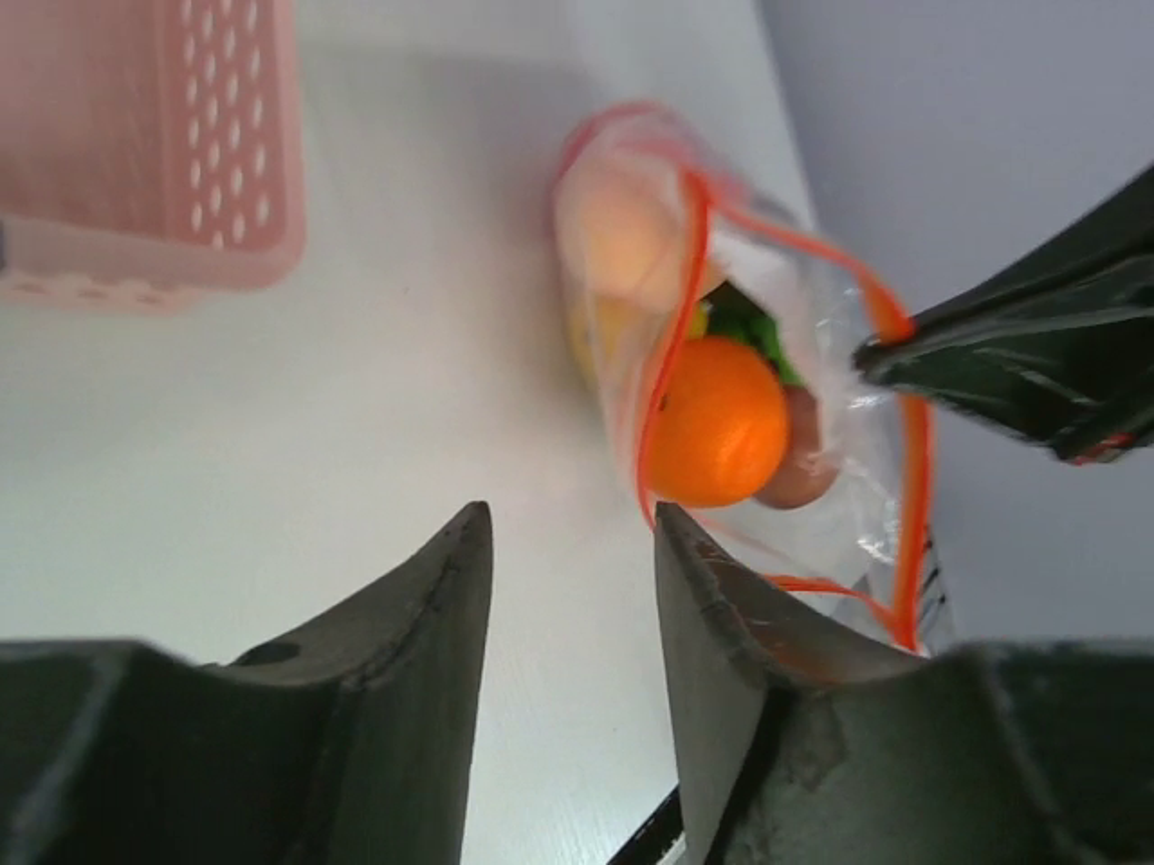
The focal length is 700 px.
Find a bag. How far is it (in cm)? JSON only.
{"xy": [718, 325], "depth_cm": 32.0}
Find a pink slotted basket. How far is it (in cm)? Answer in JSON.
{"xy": [154, 179], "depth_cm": 24.1}
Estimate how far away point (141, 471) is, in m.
0.227
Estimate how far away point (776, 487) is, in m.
0.345
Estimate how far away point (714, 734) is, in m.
0.080
